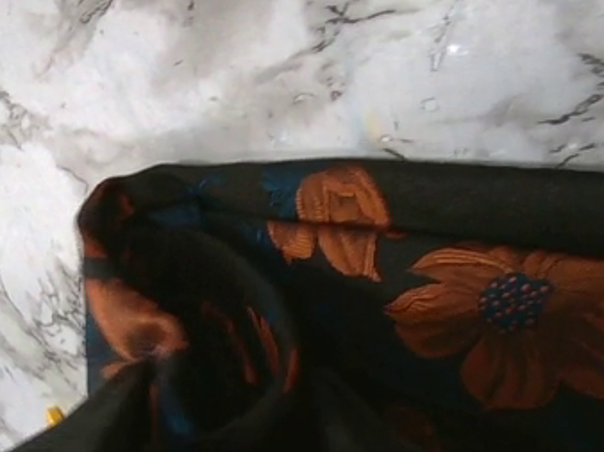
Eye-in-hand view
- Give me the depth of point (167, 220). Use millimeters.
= 168
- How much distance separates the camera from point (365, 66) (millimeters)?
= 133
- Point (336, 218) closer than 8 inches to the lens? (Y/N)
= Y
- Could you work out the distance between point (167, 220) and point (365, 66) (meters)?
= 0.063
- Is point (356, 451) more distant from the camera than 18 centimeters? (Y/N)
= N
